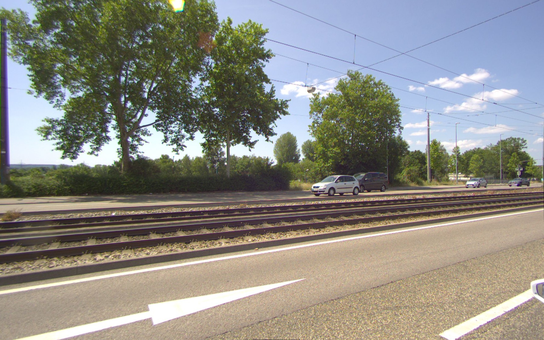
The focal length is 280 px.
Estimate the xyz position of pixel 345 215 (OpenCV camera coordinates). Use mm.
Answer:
(2660, 1547, 10413)

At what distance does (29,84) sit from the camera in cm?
2166

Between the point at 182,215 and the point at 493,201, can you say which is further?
the point at 493,201

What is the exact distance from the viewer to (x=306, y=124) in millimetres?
39518

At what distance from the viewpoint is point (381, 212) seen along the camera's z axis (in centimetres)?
1137

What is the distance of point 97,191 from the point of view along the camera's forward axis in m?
20.9

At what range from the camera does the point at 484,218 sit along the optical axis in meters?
9.20

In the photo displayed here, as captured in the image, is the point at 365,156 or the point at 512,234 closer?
the point at 512,234

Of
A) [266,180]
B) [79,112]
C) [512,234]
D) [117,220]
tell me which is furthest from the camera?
[266,180]

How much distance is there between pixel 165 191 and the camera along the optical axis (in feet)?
76.2

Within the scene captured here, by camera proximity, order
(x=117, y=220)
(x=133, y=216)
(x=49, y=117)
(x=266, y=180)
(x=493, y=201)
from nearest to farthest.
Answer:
(x=117, y=220) < (x=133, y=216) < (x=493, y=201) < (x=49, y=117) < (x=266, y=180)

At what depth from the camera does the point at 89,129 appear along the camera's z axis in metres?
24.4

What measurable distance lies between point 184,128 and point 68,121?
28.3ft

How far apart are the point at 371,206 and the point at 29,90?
85.8 feet

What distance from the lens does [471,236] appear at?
6618mm

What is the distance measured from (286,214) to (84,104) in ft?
69.2

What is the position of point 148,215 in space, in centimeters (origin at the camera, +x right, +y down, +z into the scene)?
(-450, 150, 998)

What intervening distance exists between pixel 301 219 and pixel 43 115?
21627 millimetres

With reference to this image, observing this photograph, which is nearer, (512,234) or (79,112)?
(512,234)

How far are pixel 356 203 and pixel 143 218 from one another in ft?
30.4

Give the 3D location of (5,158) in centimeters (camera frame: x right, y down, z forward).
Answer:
(-1784, -88, 1852)

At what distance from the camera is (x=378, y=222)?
8134 millimetres

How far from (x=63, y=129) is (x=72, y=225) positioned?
17.4 m
